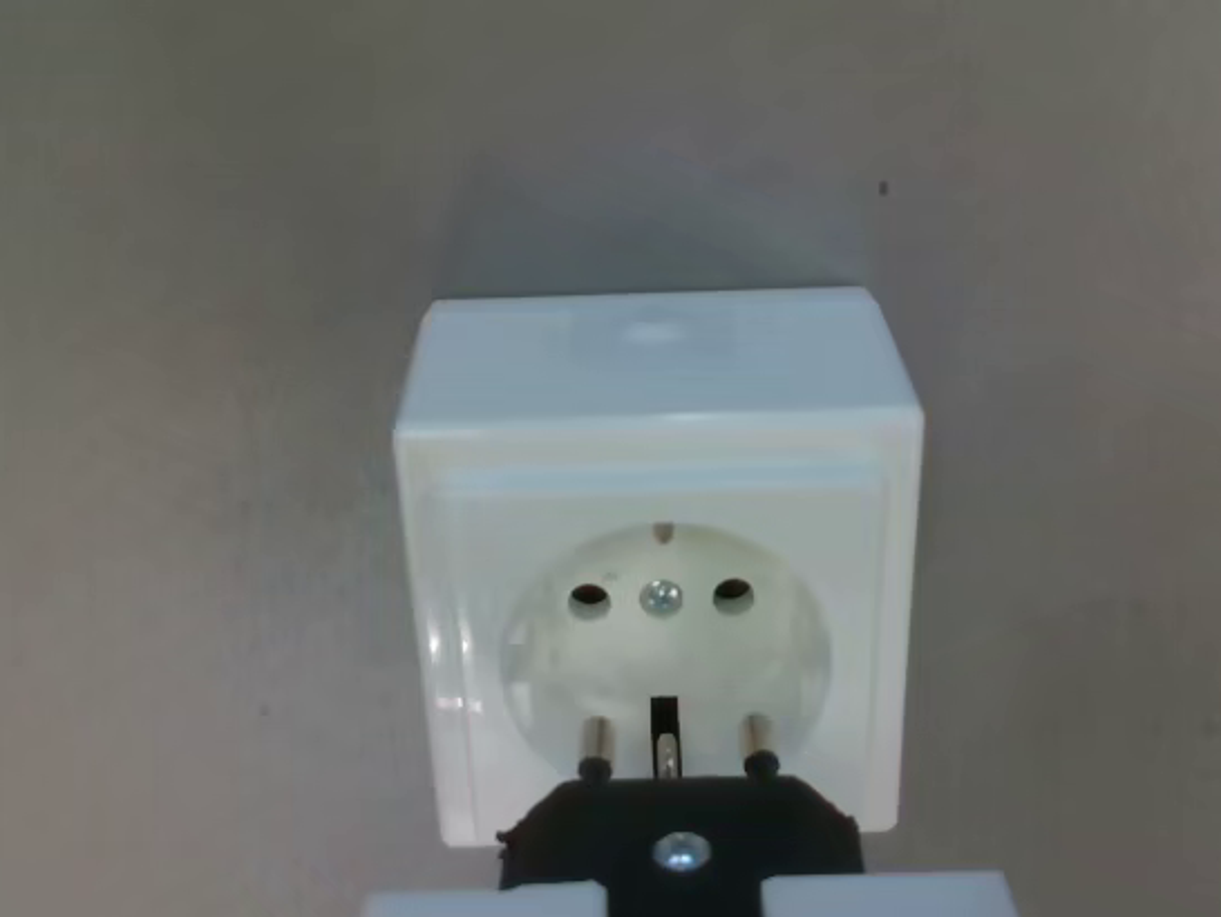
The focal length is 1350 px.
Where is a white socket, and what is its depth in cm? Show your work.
Position in the image: (658, 490)
Opposite edges: (409, 574), (910, 558)
Apparent size = √((910 - 409)² + (574 - 558)²) = 501 px
Actual size ≈ 5.9 cm
Distance from the camera = focal length · actual size / apparent size = 1350 · 5.9 / 501 = 15.9 cm
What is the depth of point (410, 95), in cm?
18.0
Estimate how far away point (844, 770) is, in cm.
17.1
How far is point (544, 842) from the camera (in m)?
0.116
